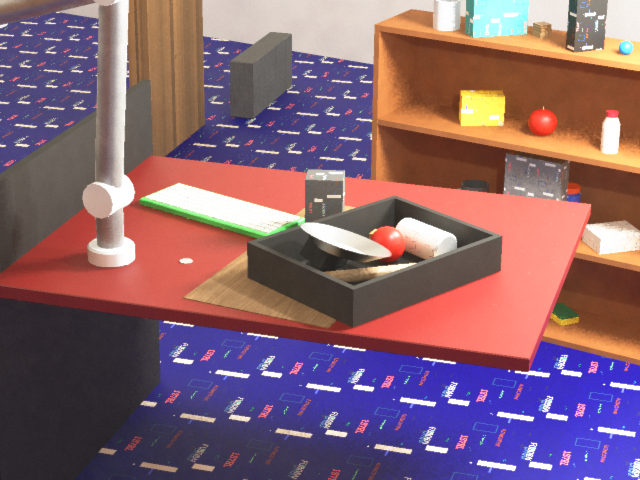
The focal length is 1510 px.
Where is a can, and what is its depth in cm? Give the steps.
Location: (425, 239)
Edge pixels: (400, 231), (449, 250)
Size in the image = √((449 − 400)² + (250 − 231)²) = 53 px
True size ≈ 10.9 cm
Distance = focal length × true size ÷ size in the image = 1510 × 10.9 ÷ 53 = 310.5 cm
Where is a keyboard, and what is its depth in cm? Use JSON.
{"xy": [221, 211], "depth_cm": 323.9}
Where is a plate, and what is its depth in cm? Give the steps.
Location: (344, 243)
Edge pixels: (303, 230), (385, 257)
Size in the image = √((385 − 303)² + (257 − 230)²) = 86 px
True size ≈ 16.5 cm
Distance = focal length × true size ÷ size in the image = 1510 × 16.5 ÷ 86 = 289.7 cm
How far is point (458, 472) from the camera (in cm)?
346.6
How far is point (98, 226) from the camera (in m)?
2.984
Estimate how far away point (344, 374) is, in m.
3.916
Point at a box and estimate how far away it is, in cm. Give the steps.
Location: (324, 193)
Edge pixels: (325, 170), (325, 217)
Size in the image = 217 − 170 = 47 px
True size ≈ 9.7 cm
Distance = focal length × true size ÷ size in the image = 1510 × 9.7 ÷ 47 = 311.6 cm
